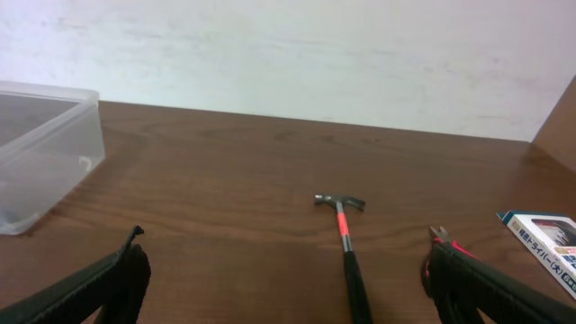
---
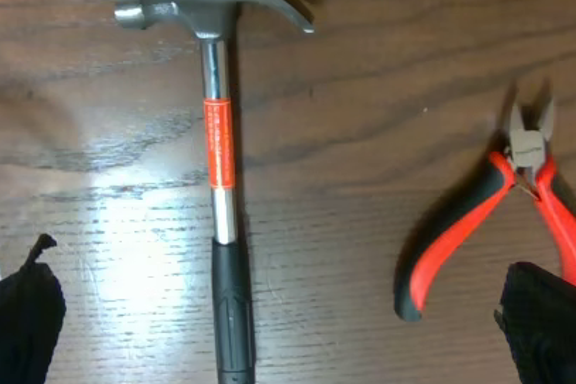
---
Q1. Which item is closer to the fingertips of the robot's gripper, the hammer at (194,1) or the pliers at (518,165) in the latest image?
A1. hammer

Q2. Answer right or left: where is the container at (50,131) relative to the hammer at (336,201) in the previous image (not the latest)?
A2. left

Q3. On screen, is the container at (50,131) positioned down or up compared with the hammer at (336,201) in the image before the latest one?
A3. up

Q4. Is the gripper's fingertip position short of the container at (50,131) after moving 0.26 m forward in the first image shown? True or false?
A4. False

